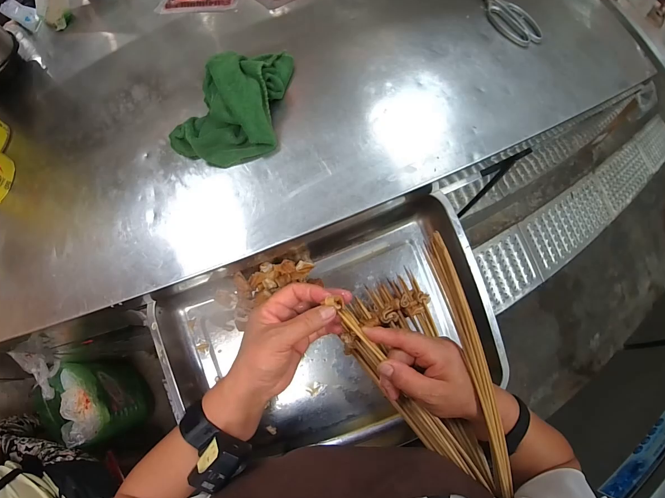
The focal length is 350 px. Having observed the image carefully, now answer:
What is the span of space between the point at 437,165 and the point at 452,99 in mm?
99

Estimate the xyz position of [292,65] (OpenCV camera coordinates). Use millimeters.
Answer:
(-42, -227, 382)

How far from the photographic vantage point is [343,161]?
36.1 cm

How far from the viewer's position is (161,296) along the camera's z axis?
38.4 cm

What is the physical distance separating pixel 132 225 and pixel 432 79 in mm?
405

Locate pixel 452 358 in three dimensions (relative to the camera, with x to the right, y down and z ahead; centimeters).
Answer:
(10.7, 9.5, 27.5)

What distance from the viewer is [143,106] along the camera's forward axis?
381 mm

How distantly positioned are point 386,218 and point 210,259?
223 mm

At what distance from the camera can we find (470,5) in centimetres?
43.4

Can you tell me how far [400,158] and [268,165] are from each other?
0.471ft

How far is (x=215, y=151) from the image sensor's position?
13.70 inches

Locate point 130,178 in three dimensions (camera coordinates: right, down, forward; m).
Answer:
(-0.239, -0.083, 0.354)

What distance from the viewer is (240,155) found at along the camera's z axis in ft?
1.17

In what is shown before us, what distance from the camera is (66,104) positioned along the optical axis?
0.39 m

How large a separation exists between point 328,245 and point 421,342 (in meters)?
0.19

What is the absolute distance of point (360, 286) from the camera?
43.0cm

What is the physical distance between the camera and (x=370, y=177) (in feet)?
1.17
